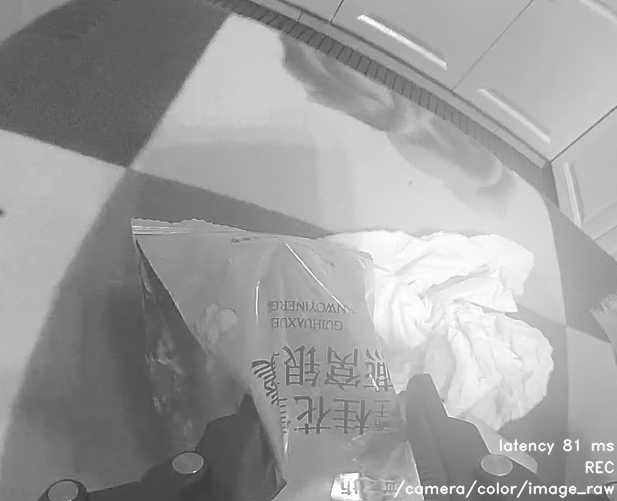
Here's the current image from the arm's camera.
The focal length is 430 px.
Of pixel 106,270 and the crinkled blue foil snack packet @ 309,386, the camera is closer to the crinkled blue foil snack packet @ 309,386.
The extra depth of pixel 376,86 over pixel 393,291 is 103 millimetres.
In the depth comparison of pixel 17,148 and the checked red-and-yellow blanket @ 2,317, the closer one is the checked red-and-yellow blanket @ 2,317.
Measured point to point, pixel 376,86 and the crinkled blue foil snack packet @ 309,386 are 218 millimetres apart.
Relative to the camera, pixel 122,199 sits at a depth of 161 millimetres.
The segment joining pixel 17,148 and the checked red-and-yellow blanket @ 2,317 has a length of 77 millimetres.
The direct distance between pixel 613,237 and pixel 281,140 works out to 1129 millimetres.
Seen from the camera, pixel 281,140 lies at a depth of 208 millimetres.
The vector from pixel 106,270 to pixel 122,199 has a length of 32 millimetres.
